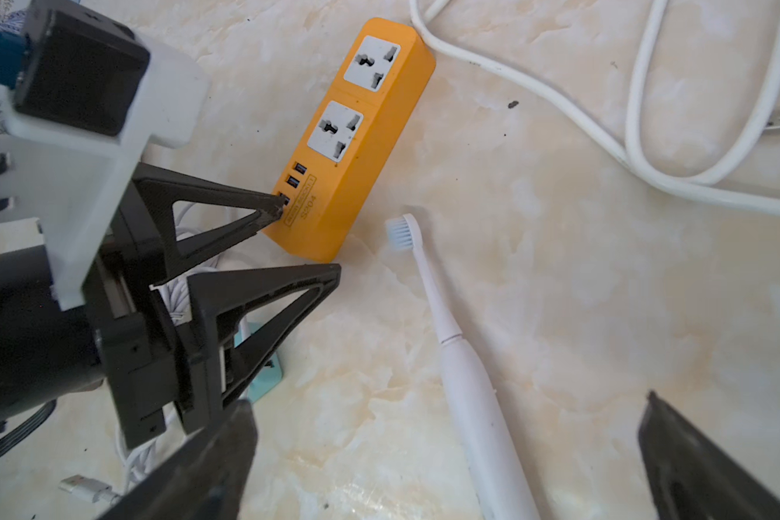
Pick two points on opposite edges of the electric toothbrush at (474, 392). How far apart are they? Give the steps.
Real size: about 2.3 cm
Endpoints: (447, 402), (492, 387)
Size in pixels = sqrt((492 - 447)^2 + (402 - 387)^2) = 47 px
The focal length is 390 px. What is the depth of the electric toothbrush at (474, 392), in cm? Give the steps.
Distance = focal length * real size / size in pixels = 390 * 2.3 / 47 = 19.1 cm
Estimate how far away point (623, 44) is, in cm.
23.3
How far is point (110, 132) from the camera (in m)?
0.12
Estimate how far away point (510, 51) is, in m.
0.26
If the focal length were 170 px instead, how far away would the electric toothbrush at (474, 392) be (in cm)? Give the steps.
Distance = focal length * real size / size in pixels = 170 * 2.3 / 47 = 8.3 cm
